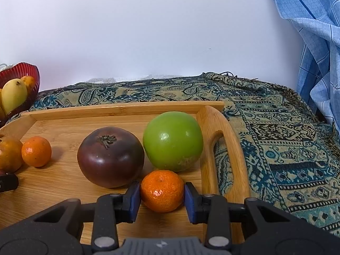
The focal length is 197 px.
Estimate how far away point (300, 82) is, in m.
0.46
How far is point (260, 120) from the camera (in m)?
0.29
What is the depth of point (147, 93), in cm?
39.5
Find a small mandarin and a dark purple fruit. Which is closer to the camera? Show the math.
Small mandarin: pixel (162, 191), depth ≈ 14.5 cm
Dark purple fruit: pixel (111, 156), depth ≈ 16.7 cm
Comparison: 14.5 < 16.7
Closer: small mandarin
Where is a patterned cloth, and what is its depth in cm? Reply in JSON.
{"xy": [282, 141], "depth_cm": 23.3}
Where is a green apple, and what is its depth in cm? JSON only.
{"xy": [172, 139], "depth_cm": 16.9}
